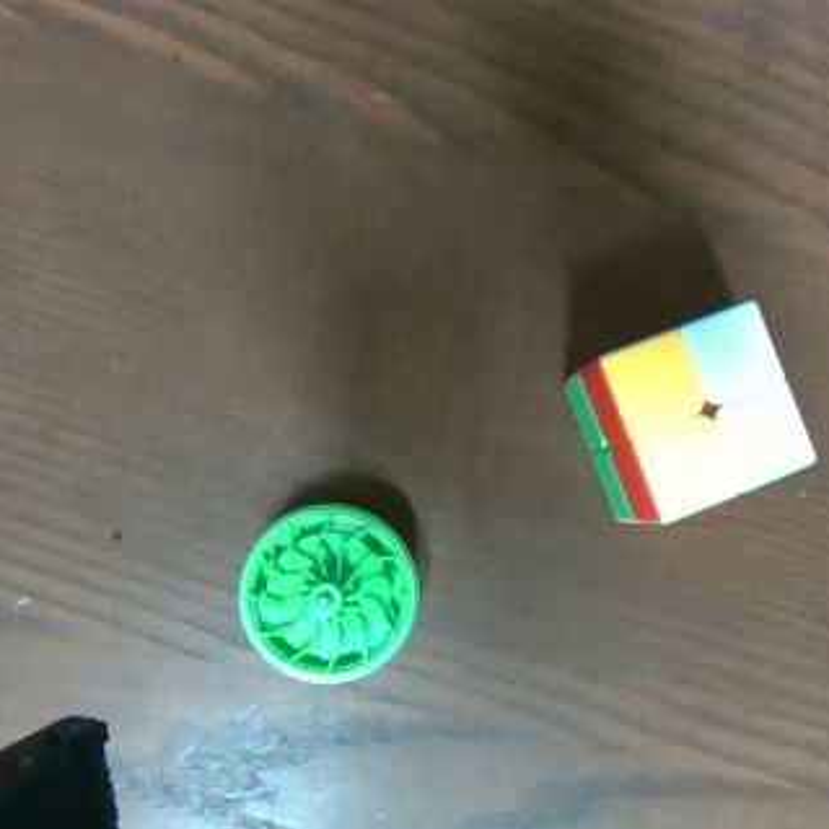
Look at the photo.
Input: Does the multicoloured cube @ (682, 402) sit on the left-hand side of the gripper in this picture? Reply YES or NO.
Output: NO
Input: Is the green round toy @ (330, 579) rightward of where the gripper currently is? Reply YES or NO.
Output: NO
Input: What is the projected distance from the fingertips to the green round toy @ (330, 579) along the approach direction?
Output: The green round toy @ (330, 579): 13.3 centimeters.
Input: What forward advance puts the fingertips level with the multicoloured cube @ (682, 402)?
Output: Approx. 14.5 centimeters.
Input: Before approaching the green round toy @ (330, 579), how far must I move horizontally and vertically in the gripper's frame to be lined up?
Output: You'd move 4.8 centimeters left and 6.3 centimeters down.
